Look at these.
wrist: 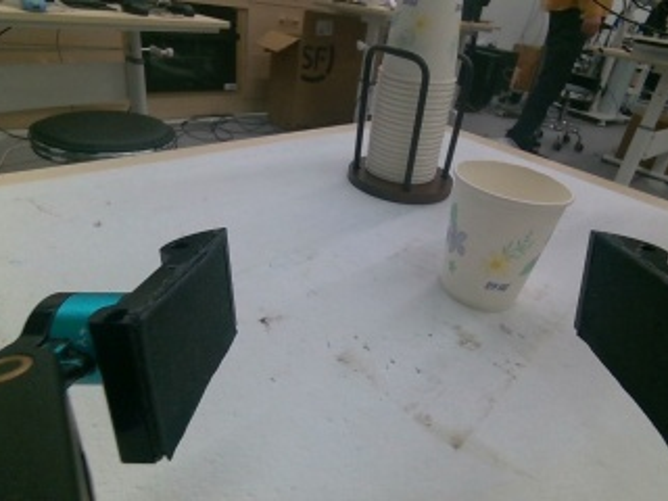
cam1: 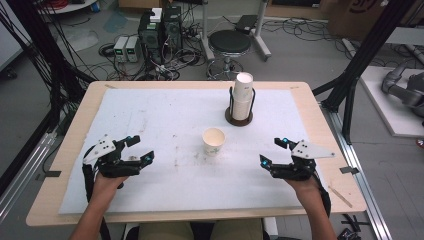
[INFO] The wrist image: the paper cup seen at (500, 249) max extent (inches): 3.9
